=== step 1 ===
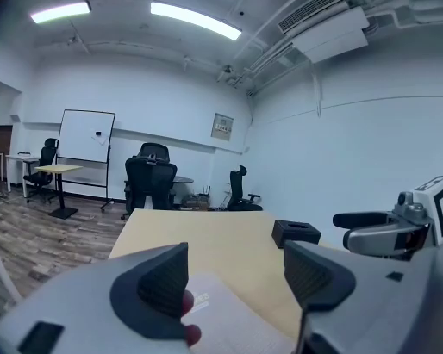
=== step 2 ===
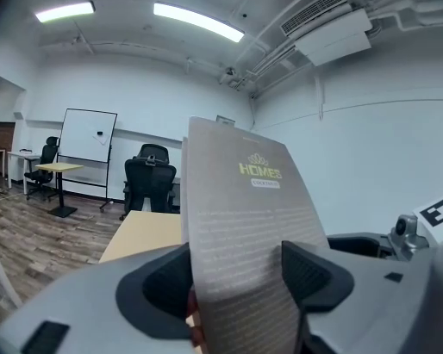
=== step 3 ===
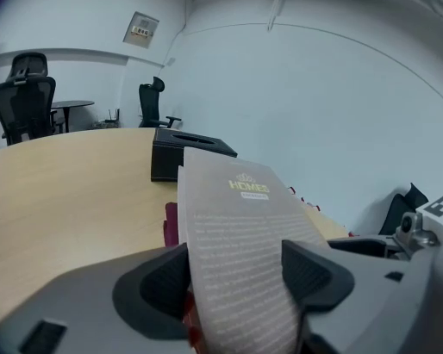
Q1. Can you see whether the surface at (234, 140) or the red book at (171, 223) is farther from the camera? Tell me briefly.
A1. I think the surface at (234, 140).

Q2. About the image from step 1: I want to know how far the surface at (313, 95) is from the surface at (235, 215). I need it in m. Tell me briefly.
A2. Just about 2.05 m.

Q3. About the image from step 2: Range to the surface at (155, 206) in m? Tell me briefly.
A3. Roughly 1.33 m.

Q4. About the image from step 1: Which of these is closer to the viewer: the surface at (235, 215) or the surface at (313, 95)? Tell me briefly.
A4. That's the surface at (235, 215).

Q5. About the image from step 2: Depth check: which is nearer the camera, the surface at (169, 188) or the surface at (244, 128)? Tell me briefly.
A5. The surface at (169, 188) is nearer the lens.

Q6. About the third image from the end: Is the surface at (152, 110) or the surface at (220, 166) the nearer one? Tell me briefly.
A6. The surface at (152, 110) is closer to the camera.

